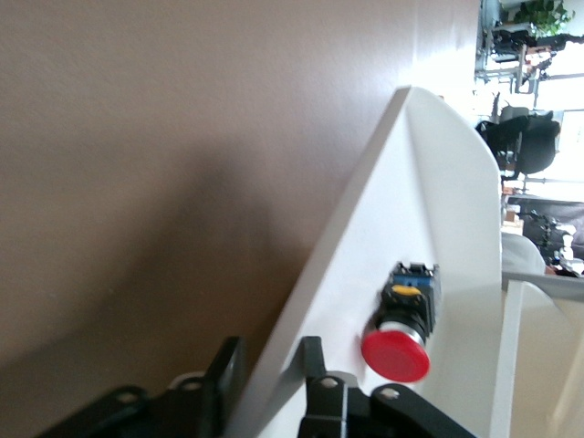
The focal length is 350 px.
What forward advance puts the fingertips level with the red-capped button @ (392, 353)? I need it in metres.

about 0.034 m

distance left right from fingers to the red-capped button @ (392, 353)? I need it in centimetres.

6.6 cm to the right

